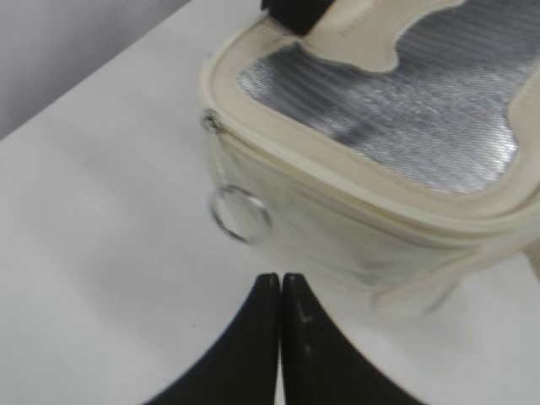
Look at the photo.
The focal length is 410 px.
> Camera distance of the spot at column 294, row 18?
Approximately 186 mm
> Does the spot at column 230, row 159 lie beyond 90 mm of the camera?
Yes
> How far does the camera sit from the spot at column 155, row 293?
Approximately 274 mm
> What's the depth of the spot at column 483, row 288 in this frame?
Approximately 247 mm
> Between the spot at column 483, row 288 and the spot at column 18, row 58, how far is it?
Approximately 409 mm
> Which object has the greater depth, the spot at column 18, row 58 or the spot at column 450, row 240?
The spot at column 18, row 58
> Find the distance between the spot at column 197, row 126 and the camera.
Approximately 350 mm
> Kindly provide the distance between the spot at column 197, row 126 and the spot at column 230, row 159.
Approximately 189 mm
